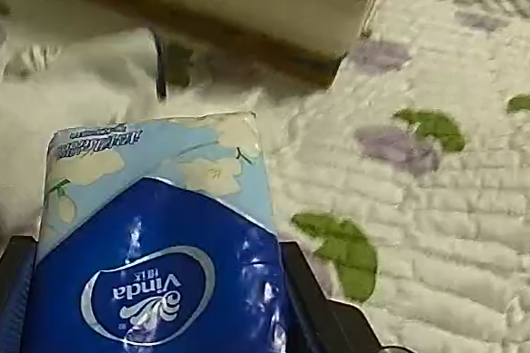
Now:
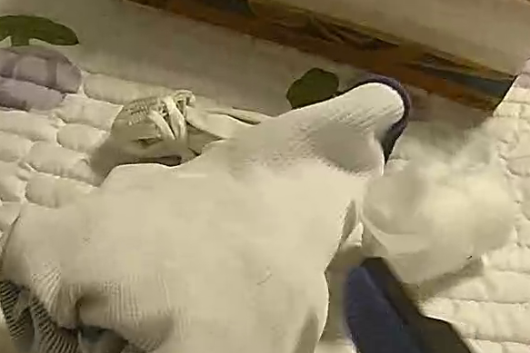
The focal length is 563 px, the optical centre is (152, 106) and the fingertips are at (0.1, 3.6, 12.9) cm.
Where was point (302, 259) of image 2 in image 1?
[50, 122]
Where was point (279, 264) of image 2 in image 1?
[28, 119]
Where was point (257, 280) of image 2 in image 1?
[6, 123]
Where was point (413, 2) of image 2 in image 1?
out of view
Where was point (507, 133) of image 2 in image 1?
[326, 103]
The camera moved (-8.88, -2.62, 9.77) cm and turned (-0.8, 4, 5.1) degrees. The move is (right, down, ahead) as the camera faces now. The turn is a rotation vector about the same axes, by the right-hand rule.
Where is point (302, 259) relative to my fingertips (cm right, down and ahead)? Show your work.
Match in image 1: (50, 122)
Lens distortion: large, but it has little effect on this depth
With the camera's turn undone = (50, 122) rotated by (0.8, -4, -5.1) degrees = (10, 125)
Shift in x = 10 - 302 = -292 px
Pixels from centre = 10 - 152 = -142 px
Depth = (focal length · move right - pixels from centre · move ahead) / shift = (563 · (-8.88) - (-142) · 9.77) / (-292) = (-4999.44 - (-1387.34)) / (-292) = -3612.1 / (-292) = 12.4 cm
Right of the camera ≈ 3.5 cm
Down from the camera ≈ 3.6 cm
Offset = (right, down, depth) - fingertips = (3.5, 3.6, 12.4) - (0.1, 3.6, 12.9) = (3.4, 0.0, -0.5) cm
Between the fingers? maybe
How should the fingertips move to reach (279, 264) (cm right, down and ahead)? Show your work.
Match in image 1: (28, 119)
Lens distortion: small
With the camera's turn undone = (28, 119) rotated by (0.8, -4, -5.1) degrees = (-12, 124)
Shift in x = -12 - 279 = -291 px
Pixels from centre = -12 - 152 = -164 px
Depth = (focal length · move right - pixels from centre · move ahead) / shift = (563 · (-8.88) - (-164) · 9.77) / (-291) = (-4999.44 - (-1602.28)) / (-291) = -3397.16 / (-291) = 11.7 cm
Right of the camera ≈ 2.8 cm
Down from the camera ≈ 3.5 cm
Offset = (right, down, depth) - fingertips = (2.8, 3.5, 11.7) - (0.1, 3.6, 12.9) = (2.7, -0.1, -1.2) cm
Between the fingers? maybe
